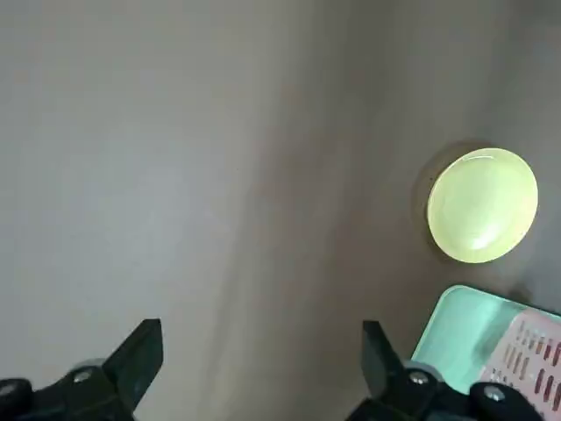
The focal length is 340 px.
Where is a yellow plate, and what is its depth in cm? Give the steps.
Pixel: (482, 208)
Opposite edges: (440, 247), (525, 162)
Apparent size = √((525 - 440)² + (247 - 162)²) = 120 px
Real size ≈ 18.5 cm
Depth = focal length · real size / apparent size = 340 · 18.5 / 120 = 52.4 cm
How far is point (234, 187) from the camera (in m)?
0.505
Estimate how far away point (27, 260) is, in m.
0.494
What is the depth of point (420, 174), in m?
0.532
